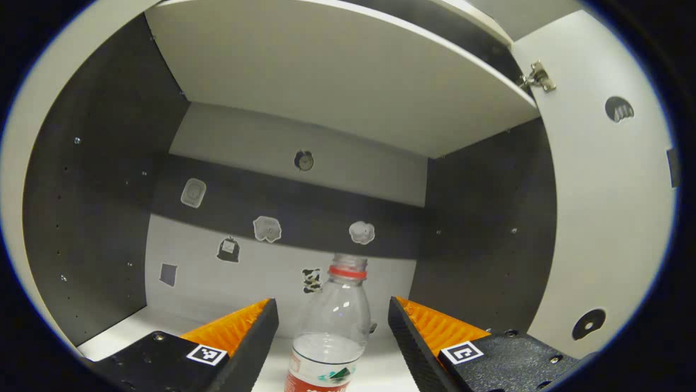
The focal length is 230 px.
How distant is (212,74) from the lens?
9.26 inches

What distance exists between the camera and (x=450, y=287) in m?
0.313

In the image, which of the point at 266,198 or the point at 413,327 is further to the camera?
the point at 266,198

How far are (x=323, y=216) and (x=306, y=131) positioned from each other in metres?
0.166

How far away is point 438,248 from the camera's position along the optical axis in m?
0.371

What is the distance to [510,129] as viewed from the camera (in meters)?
0.262

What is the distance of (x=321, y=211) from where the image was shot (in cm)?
36.8

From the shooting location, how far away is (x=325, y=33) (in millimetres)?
169

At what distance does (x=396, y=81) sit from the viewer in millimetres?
235

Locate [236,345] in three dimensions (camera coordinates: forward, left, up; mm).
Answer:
(78, 52, -84)

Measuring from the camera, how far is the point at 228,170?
32.4 centimetres

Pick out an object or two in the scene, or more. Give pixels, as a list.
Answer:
- clear bottle (325, 364)

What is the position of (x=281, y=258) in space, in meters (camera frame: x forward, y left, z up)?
(0.344, 0.106, -0.115)

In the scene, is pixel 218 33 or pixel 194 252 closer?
pixel 218 33

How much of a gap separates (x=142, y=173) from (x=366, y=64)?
34.5 cm

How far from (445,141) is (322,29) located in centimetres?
28.8

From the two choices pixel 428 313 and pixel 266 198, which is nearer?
pixel 428 313

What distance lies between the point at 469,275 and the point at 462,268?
0.070ft
